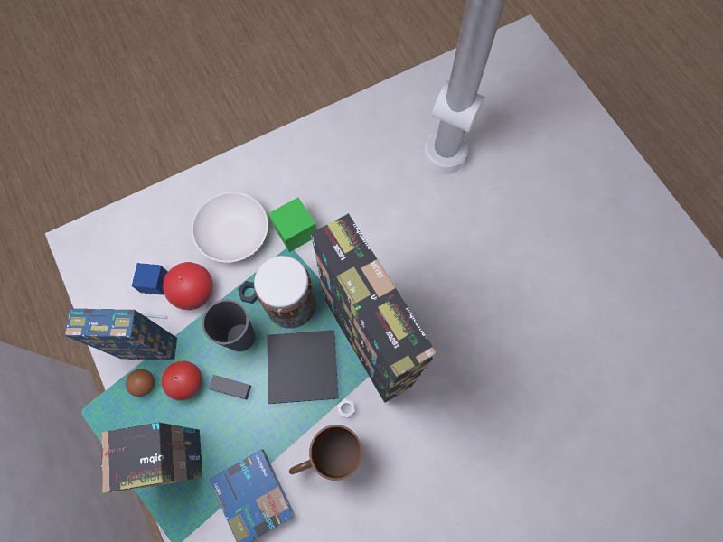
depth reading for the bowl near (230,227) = 98.6 cm.
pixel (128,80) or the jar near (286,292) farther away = Pixel (128,80).
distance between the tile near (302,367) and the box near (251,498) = 20.6 cm.
